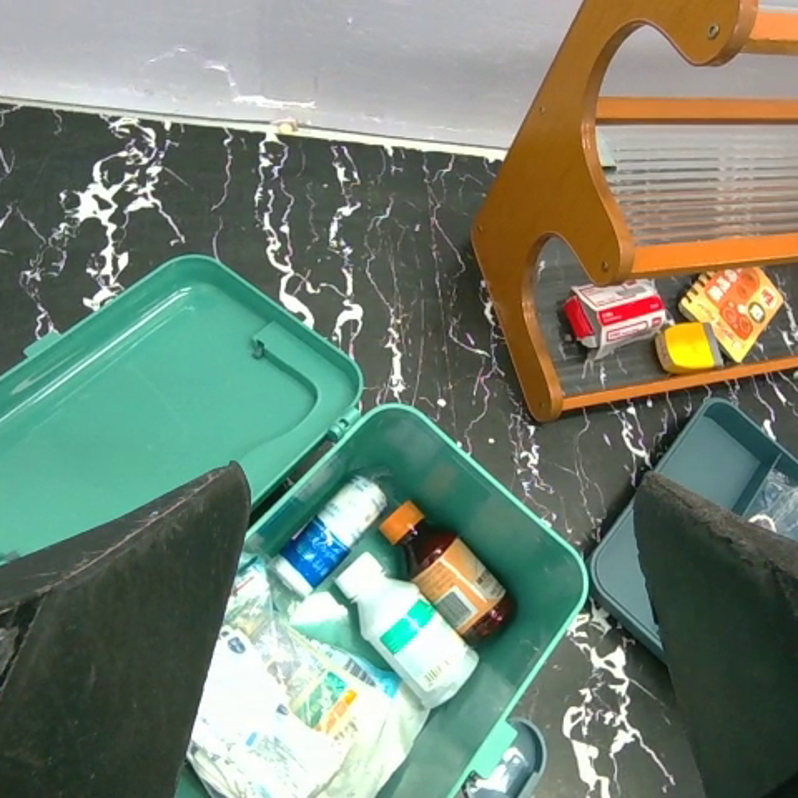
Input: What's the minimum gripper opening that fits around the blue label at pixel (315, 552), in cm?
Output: That'd be about 3.0 centimeters.
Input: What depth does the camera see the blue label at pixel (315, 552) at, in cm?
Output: 41.1 centimeters, roughly.
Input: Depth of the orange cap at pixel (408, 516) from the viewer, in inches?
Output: Close to 16.9 inches.
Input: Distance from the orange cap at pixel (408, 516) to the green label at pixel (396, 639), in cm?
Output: About 7.7 centimeters, straight-line.
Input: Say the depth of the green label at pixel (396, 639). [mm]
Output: 392 millimeters, roughly.
